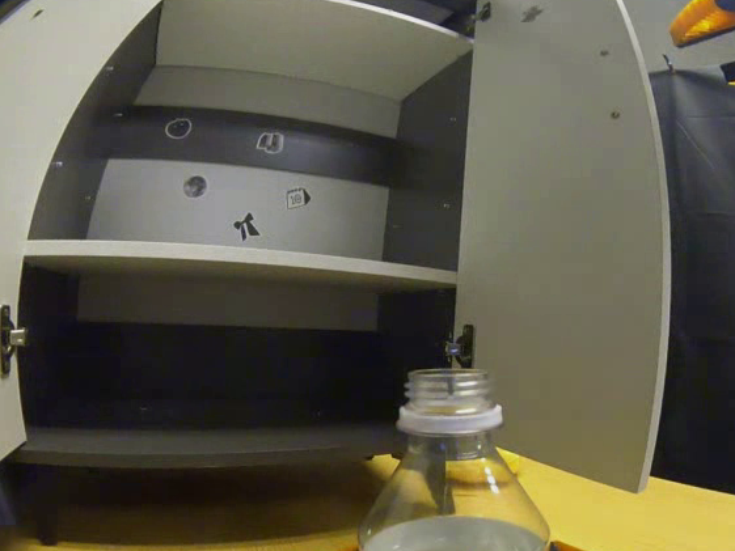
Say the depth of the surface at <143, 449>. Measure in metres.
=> 0.322 metres.
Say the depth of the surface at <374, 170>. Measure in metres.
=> 0.749 metres.
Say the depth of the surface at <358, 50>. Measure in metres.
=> 0.618 metres.
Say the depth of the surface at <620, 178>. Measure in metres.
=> 0.282 metres.
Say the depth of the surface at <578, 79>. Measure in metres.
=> 0.334 metres.
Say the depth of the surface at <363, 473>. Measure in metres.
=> 0.565 metres.
